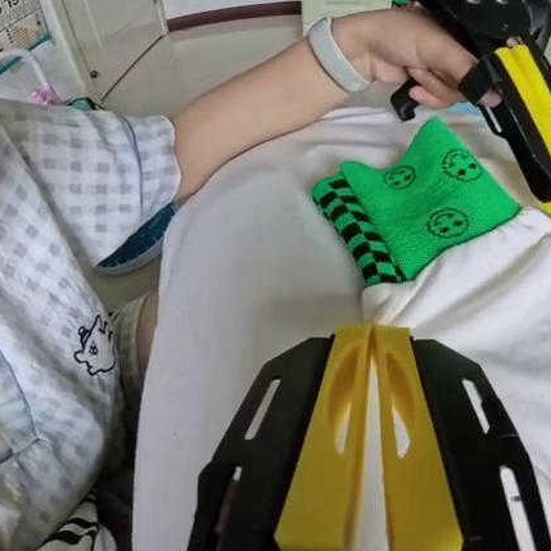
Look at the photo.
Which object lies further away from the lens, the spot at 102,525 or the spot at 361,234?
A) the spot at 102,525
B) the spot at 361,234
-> A
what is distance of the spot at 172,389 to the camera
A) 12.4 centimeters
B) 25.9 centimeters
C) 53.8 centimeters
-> B
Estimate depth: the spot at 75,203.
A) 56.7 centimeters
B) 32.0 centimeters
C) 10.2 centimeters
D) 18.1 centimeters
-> B
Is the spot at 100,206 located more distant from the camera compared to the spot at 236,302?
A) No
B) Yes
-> B
